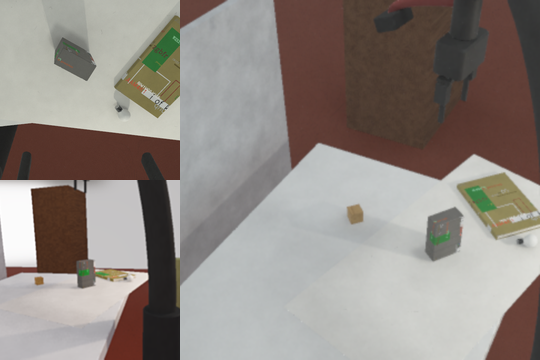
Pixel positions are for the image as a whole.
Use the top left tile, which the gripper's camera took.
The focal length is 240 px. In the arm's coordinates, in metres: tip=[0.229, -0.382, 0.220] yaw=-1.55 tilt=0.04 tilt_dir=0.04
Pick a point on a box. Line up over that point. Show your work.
Box: pixel (74, 59)
Spot straight below the gripper: (70, 61)
Error right in the picture: about 0.006 m
Error up in the picture: about 0.004 m
Picture right, in the arm's axes = (cos(yaw), sin(yaw)) = (cos(-1.55), sin(-1.55)) = (0.021, -1.000)
Picture up, in the arm's axes = (-sin(yaw), cos(yaw)) = (1.000, 0.021)
Move = error right * picture right + error up * picture up = 0.006 * (0.021, -1.000) + 0.004 * (1.000, 0.021) = (0.004, -0.006) m
New position = tip + move = (0.229, -0.382) + (0.004, -0.006) = (0.233, -0.388) m
Length of the move = sqrt(0.004^2 + (-0.006)^2) = 0.007 m
Lined up already (within 0.02 m)? 0.007 < 0.02, so yes
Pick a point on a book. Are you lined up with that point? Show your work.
Book: pixel (167, 67)
Spot straight below the gripper: (70, 61)
Error right in the picture: about 0.198 m
Error up in the picture: about -0.034 m
Picture right, in the arm's axes = (cos(yaw), sin(yaw)) = (cos(-1.55), sin(-1.55)) = (0.021, -1.000)
Picture up, in the arm's axes = (-sin(yaw), cos(yaw)) = (1.000, 0.021)
Move = error right * picture right + error up * picture up = 0.198 * (0.021, -1.000) + (-0.034) * (1.000, 0.021) = (-0.030, -0.199) m
New position = tip + move = (0.229, -0.382) + (-0.030, -0.199) = (0.199, -0.581) m
Length of the move = sqrt((-0.030)^2 + (-0.199)^2) = 0.201 m
Lined up (within 0.02 m)? 0.201 >= 0.02, so no
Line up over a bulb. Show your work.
Bulb: pixel (122, 113)
Spot straight below the gripper: (70, 61)
Error right in the picture: about 0.117 m
Error up in the picture: about -0.132 m
Picture right, in the arm's axes = (cos(yaw), sin(yaw)) = (cos(-1.55), sin(-1.55)) = (0.021, -1.000)
Picture up, in the arm's axes = (-sin(yaw), cos(yaw)) = (1.000, 0.021)
Move = error right * picture right + error up * picture up = 0.117 * (0.021, -1.000) + (-0.132) * (1.000, 0.021) = (-0.130, -0.120) m
New position = tip + move = (0.229, -0.382) + (-0.130, -0.120) = (0.099, -0.502) m
Length of the move = sqrt((-0.130)^2 + (-0.120)^2) = 0.177 m
Lined up already (within 0.02 m)? 0.177 >= 0.02, so no
